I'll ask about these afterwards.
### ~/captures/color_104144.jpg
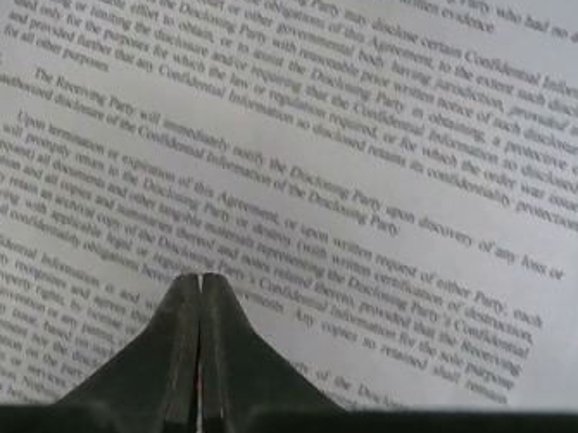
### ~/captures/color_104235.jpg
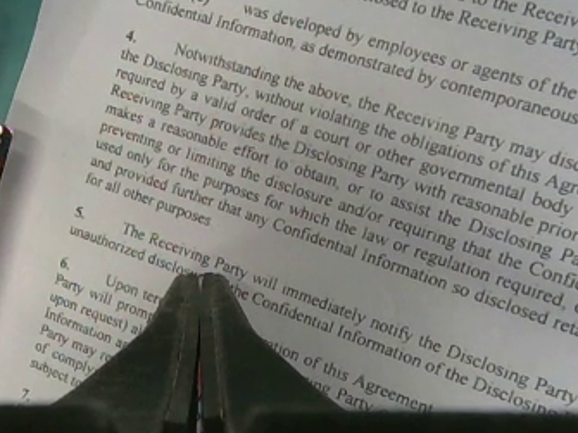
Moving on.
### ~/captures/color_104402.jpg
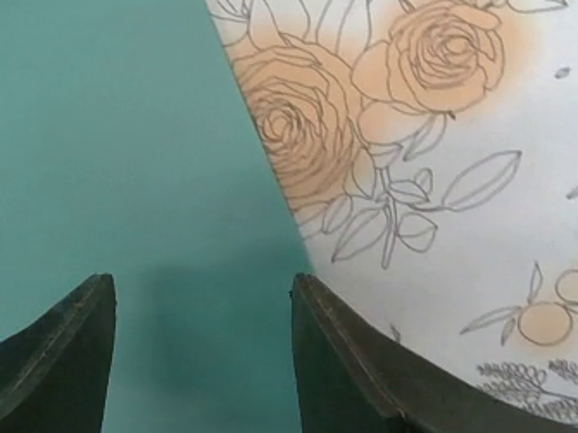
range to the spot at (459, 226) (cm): 16.6
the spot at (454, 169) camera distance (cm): 16.4
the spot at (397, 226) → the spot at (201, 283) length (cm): 5.2
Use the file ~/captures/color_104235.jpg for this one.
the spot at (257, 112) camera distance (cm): 14.9
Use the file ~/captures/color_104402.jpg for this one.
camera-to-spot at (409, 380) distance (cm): 9.0
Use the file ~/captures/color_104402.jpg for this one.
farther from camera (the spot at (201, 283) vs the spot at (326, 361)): spot at (201, 283)
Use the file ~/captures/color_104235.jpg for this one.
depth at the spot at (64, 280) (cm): 15.9
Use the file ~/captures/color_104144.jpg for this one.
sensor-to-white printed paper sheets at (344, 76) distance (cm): 18.9
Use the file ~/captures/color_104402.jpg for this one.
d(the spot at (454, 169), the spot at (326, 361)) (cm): 7.5
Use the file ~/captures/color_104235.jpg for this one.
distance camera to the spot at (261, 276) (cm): 15.0
